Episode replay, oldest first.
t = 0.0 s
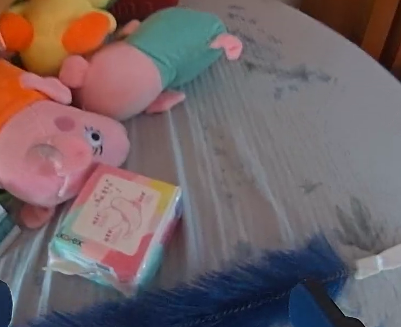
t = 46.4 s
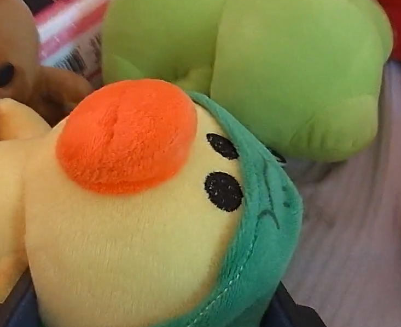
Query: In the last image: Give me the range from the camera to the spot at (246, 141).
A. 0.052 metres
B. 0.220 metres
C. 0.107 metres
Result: C. 0.107 metres
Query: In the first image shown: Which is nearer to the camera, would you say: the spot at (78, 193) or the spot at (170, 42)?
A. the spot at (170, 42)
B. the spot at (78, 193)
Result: B. the spot at (78, 193)
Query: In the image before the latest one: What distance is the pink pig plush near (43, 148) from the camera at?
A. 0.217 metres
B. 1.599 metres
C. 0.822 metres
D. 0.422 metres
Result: A. 0.217 metres
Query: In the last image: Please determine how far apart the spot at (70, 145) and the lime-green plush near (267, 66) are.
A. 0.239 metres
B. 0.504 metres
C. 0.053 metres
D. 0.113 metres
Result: D. 0.113 metres
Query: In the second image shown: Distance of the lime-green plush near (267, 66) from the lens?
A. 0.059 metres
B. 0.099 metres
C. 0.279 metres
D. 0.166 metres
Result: D. 0.166 metres
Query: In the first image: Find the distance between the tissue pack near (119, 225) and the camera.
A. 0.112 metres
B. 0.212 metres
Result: B. 0.212 metres
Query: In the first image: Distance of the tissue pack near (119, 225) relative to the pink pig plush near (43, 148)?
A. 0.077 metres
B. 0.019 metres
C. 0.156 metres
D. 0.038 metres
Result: A. 0.077 metres
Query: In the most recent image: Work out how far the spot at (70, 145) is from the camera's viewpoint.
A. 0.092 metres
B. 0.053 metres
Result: A. 0.092 metres
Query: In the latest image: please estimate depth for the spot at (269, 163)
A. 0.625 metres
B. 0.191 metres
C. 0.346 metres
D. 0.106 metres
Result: D. 0.106 metres
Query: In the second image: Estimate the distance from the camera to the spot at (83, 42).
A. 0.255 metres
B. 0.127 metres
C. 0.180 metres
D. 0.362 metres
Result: A. 0.255 metres
